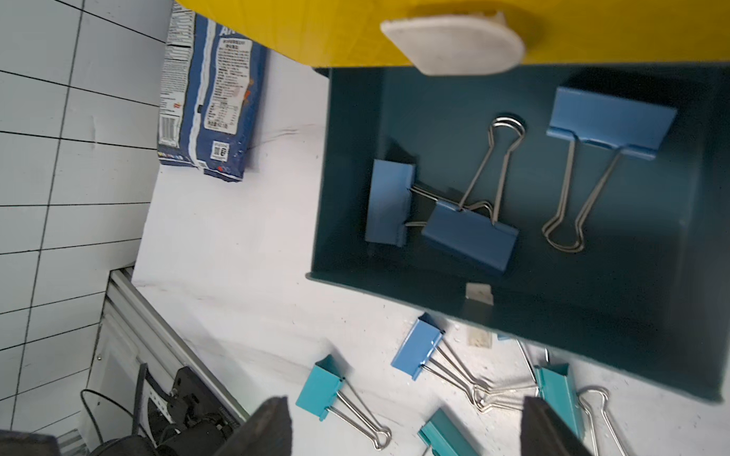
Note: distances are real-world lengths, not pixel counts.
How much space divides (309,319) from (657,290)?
310mm

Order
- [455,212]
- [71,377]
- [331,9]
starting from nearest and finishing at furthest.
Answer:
[331,9], [455,212], [71,377]

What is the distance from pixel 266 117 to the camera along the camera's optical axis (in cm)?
41.2

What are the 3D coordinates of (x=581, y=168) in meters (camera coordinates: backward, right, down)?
(-0.176, 0.116, -0.030)

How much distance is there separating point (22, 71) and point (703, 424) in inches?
26.54

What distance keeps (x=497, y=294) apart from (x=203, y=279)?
40.3 centimetres

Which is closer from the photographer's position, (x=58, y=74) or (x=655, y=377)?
(x=655, y=377)

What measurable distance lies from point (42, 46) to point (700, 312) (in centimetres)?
59.7

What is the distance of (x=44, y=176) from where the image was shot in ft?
1.556

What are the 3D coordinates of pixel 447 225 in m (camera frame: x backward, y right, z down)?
(-0.208, 0.050, -0.002)

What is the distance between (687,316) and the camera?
141mm

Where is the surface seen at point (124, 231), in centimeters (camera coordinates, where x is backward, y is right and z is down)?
(-58.4, -35.9, 0.3)

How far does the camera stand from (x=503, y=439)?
0.928 feet

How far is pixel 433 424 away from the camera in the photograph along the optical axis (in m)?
0.298

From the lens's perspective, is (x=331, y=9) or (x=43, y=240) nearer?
(x=331, y=9)

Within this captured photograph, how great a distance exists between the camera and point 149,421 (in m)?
0.552

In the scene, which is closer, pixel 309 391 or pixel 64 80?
pixel 309 391

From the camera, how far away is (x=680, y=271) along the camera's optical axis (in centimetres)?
15.4

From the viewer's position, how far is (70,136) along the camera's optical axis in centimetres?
47.5

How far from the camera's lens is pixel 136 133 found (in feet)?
1.740

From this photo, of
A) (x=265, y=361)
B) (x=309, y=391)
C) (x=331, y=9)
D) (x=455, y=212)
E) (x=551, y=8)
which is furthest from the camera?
(x=265, y=361)

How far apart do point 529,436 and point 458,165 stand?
0.502 feet

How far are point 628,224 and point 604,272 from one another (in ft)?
0.085
